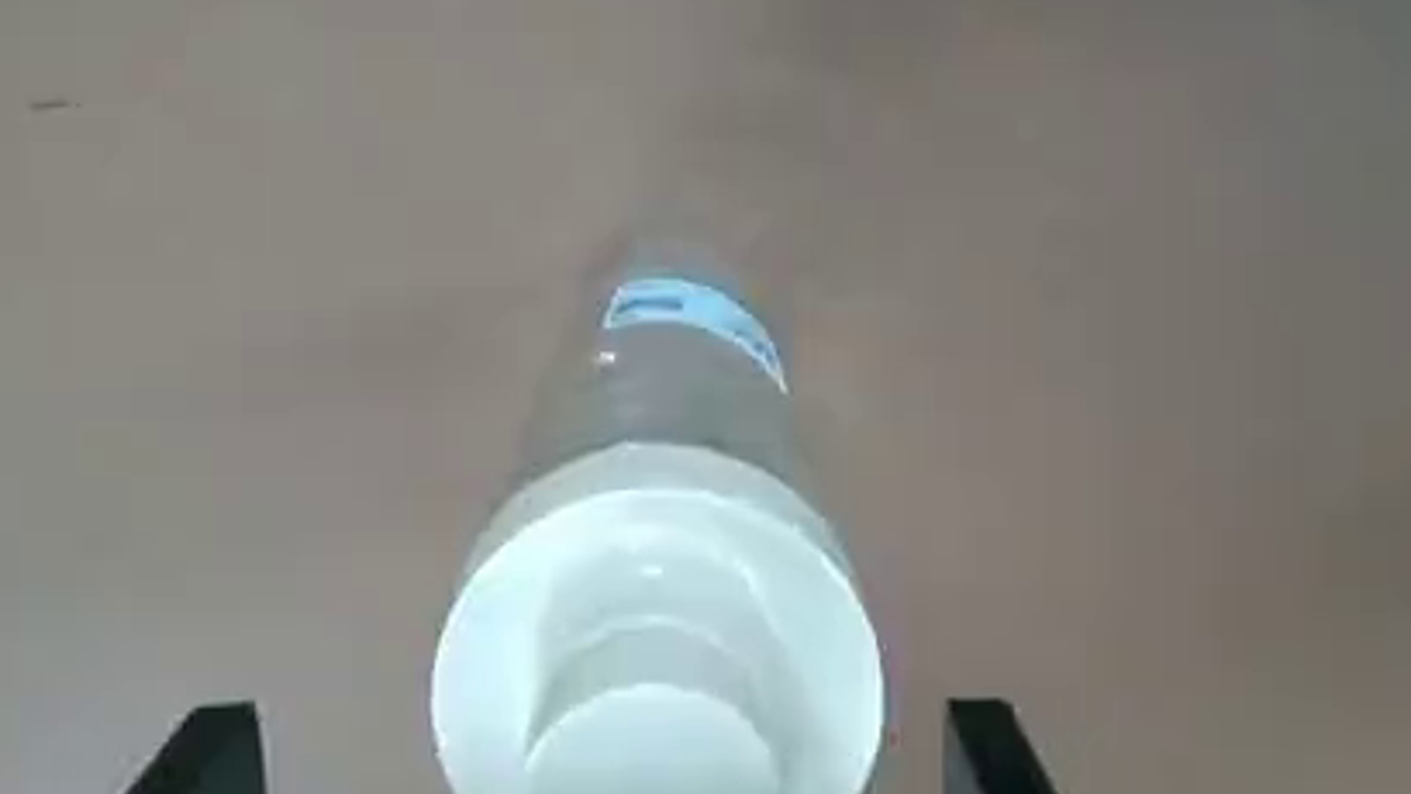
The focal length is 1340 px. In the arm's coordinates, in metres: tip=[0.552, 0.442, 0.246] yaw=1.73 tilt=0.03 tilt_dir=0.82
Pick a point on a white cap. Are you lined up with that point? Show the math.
White cap: pixel (657, 688)
Where the gripper would land: (614, 729)
Offset right in the picture ≈ 0.005 m
Offset up in the picture ≈ 0.013 m
Picture right, in the arm's axes = (cos(yaw), sin(yaw)) = (cos(1.73), sin(1.73)) = (-0.159, 0.987)
Picture up, in the arm's axes = (-sin(yaw), cos(yaw)) = (-0.987, -0.159)
Move = offset right × picture right + offset up × picture up = 0.005 × (-0.159, 0.987) + 0.013 × (-0.987, -0.159) = (-0.014, 0.003) m
Target = tip + move = (0.552, 0.442) + (-0.014, 0.003) = (0.538, 0.445) m
Length of the move = √((-0.014)² + 0.003²) = 0.014 m
Lined up (within 0.02 m)? 0.014 < 0.02, so yes
